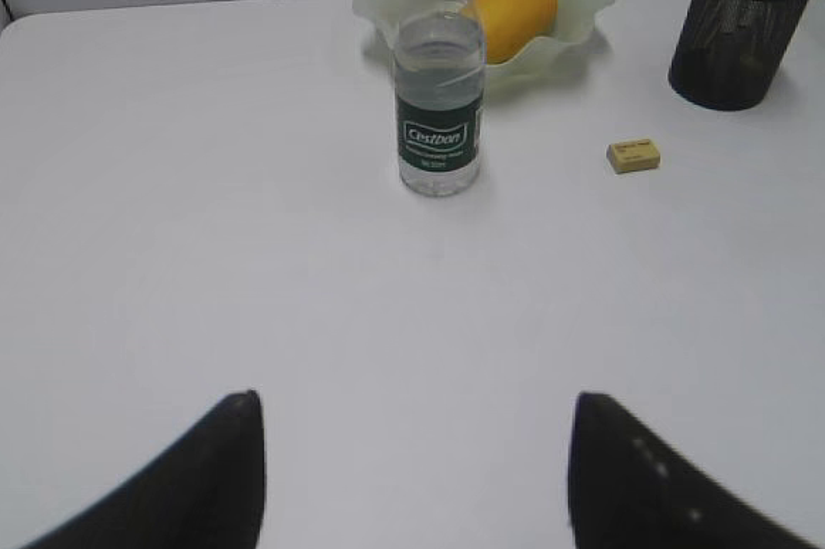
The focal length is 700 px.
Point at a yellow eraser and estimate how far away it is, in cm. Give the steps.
Pixel: (631, 156)
Opposite edges: (610, 159), (657, 152)
Size in the image = √((657 − 610)² + (159 − 152)²) = 48 px
Actual size ≈ 3.4 cm
Distance = focal length × actual size / size in the image = 700 × 3.4 / 48 = 49.6 cm
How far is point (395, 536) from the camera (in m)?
0.33
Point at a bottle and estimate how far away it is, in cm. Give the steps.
Pixel: (438, 50)
Opposite edges: (394, 68), (484, 68)
Size in the image = 484 − 394 = 90 px
Actual size ≈ 5.5 cm
Distance = focal length × actual size / size in the image = 700 × 5.5 / 90 = 42.8 cm
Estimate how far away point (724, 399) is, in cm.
37.2
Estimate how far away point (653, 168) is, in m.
0.50
